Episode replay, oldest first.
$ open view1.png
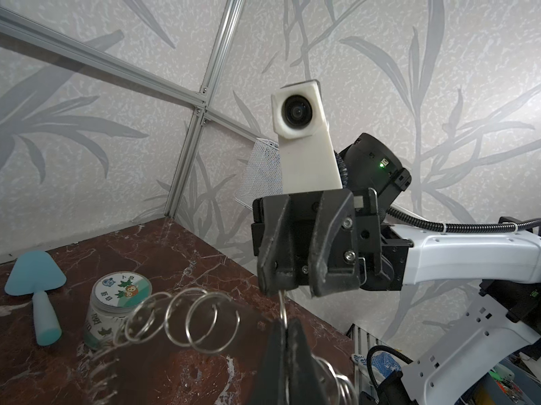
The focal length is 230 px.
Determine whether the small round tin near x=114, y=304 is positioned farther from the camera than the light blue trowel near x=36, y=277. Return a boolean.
false
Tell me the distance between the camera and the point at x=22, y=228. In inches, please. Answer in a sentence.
Along the camera's viewing axis, the point at x=22, y=228 is 19.8 in out.
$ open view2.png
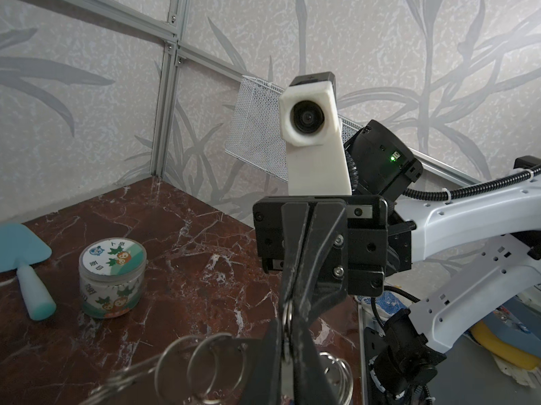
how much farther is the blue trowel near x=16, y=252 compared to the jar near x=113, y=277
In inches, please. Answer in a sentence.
The additional distance from the camera to the blue trowel near x=16, y=252, beyond the jar near x=113, y=277, is 2.3 in.
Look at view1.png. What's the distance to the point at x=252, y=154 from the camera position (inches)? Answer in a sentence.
In camera coordinates, the point at x=252, y=154 has a depth of 25.7 in.
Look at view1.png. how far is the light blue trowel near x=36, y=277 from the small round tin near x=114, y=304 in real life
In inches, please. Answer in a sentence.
The small round tin near x=114, y=304 and the light blue trowel near x=36, y=277 sit about 7.6 in from each other.
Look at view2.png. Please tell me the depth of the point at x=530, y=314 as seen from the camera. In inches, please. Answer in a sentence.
The distance from the camera to the point at x=530, y=314 is 23.9 in.
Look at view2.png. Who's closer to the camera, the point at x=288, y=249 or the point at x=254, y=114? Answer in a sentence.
Of the point at x=288, y=249 and the point at x=254, y=114, the shallower in depth is the point at x=288, y=249.
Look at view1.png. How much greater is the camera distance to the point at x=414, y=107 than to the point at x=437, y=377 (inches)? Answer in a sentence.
The front-to-back separation from the point at x=437, y=377 back to the point at x=414, y=107 is 9.4 in.
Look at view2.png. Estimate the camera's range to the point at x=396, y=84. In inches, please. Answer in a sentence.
The depth at the point at x=396, y=84 is 20.8 in.
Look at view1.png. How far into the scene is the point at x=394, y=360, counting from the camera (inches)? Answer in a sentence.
The point at x=394, y=360 sits 23.2 in from the camera.
